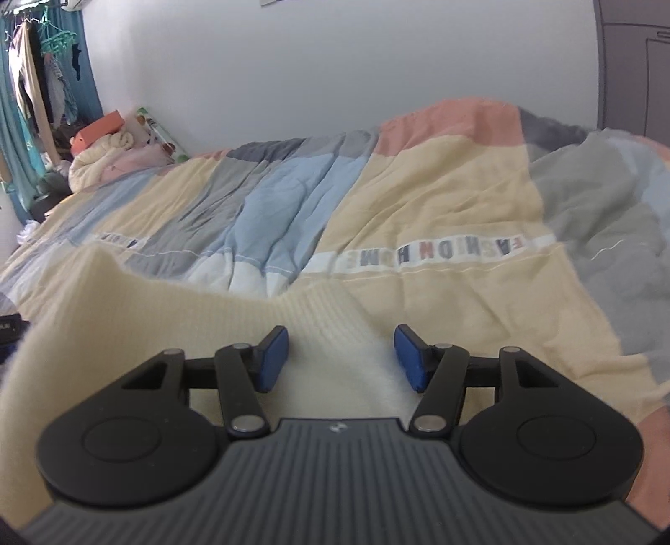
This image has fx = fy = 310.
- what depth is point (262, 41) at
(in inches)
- The camera is 44.0 inches from point (262, 41).
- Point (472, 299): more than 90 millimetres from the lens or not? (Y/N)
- Y.
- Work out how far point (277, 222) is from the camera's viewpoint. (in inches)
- About 12.9 inches from the camera.
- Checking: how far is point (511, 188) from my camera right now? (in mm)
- Around 267 millimetres.
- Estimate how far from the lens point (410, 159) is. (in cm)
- I'd estimate 35.0 centimetres.
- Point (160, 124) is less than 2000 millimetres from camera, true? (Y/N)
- Y.
